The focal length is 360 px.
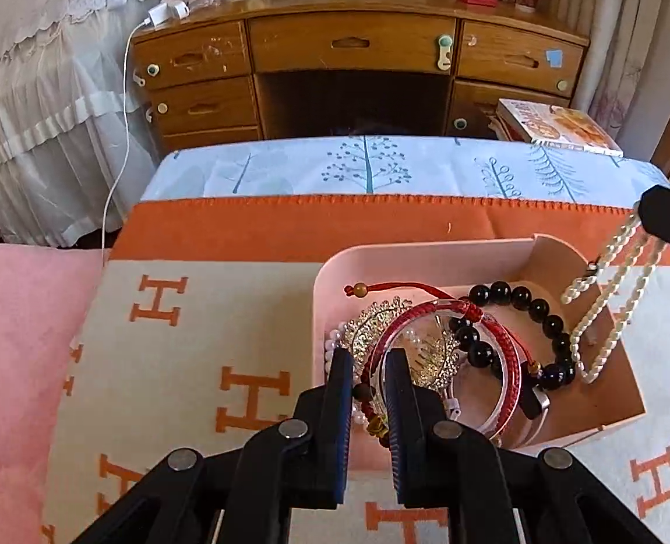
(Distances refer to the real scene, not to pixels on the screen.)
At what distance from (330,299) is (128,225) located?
0.232 meters

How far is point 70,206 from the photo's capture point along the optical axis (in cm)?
106.0

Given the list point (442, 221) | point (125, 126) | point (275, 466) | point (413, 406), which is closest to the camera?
point (275, 466)

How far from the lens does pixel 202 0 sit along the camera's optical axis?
31.78 inches

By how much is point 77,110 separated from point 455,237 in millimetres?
1053

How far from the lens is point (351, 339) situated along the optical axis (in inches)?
8.42

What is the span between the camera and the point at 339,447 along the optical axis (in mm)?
76

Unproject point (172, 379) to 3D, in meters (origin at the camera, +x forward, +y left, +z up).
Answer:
(0.215, 0.109, -0.071)

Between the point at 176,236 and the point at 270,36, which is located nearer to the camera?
the point at 176,236

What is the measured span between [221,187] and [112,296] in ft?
0.485

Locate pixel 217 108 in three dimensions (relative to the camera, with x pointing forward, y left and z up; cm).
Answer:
(88.0, 33.2, 44.9)

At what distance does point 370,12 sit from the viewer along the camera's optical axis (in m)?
0.645

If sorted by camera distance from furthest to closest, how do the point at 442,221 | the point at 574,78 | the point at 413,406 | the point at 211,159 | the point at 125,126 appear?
the point at 125,126, the point at 574,78, the point at 211,159, the point at 442,221, the point at 413,406

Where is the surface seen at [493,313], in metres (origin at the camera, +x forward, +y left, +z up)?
(0.227, -0.107, -0.028)

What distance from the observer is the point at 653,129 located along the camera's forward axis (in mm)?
551

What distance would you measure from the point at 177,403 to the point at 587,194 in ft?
1.361

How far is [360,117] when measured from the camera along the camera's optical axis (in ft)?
3.737

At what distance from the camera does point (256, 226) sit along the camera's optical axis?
0.969 feet

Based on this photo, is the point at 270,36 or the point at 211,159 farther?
the point at 270,36

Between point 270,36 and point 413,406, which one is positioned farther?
point 270,36

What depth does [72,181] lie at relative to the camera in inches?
38.42

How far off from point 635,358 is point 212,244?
34.9 cm

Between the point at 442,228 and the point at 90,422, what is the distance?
1.013ft
